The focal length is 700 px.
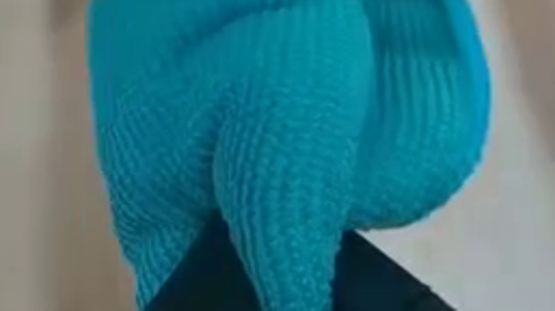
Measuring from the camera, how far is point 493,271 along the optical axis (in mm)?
249

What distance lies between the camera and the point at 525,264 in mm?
251

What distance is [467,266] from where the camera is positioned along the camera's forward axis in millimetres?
249

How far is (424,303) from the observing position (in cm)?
7.6

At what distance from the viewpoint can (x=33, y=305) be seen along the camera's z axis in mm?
234

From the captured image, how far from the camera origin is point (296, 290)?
0.276 ft
